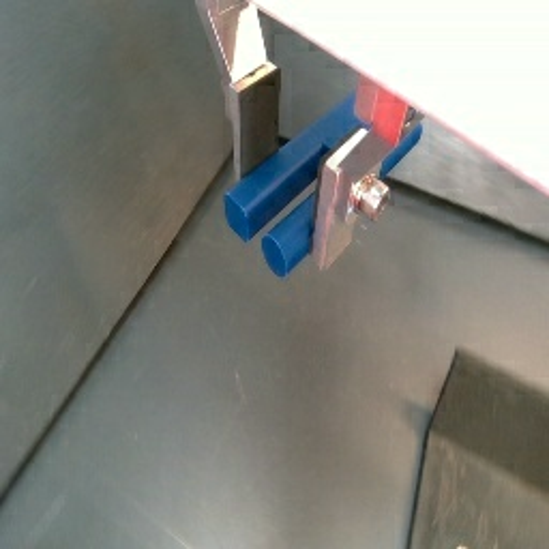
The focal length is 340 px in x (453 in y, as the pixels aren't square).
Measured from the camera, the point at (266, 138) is 15 centimeters away.
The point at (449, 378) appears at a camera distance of 19 centimeters.
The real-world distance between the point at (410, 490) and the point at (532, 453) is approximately 6 centimeters.
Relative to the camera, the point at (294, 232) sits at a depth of 14 centimeters.
